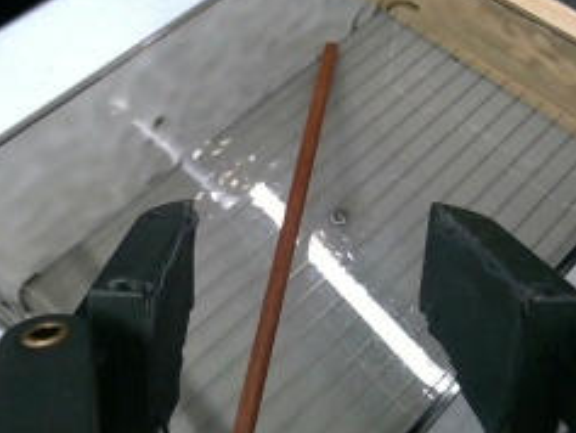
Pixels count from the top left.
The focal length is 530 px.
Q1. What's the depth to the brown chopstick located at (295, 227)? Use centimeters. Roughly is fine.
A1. 23

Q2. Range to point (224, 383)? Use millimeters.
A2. 205

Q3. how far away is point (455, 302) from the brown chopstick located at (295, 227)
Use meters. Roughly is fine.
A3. 0.14

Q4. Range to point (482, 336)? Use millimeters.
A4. 83

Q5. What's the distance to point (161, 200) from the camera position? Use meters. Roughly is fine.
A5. 0.25

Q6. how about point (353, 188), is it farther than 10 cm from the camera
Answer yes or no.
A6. yes

